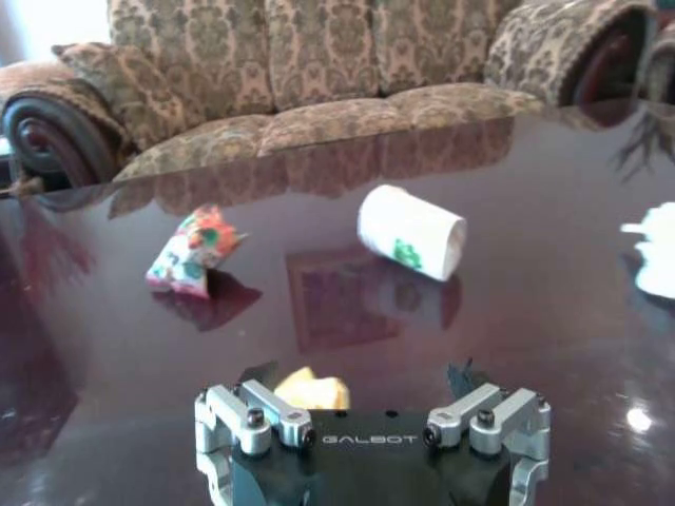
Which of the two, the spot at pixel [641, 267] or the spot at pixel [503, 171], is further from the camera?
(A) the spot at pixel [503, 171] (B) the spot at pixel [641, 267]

(A)

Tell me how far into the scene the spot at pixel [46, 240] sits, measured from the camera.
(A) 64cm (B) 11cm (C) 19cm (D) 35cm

(A)

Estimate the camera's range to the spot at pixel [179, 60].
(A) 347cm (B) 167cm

(B)

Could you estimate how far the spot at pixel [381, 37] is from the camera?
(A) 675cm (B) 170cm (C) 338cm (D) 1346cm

(B)

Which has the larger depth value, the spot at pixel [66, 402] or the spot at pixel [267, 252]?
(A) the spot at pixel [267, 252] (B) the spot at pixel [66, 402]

(A)

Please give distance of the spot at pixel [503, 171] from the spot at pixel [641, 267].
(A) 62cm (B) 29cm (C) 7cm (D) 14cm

(B)

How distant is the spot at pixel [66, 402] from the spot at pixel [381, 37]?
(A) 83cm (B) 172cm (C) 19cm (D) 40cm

(B)

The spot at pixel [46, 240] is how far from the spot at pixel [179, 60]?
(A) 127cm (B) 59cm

(A)

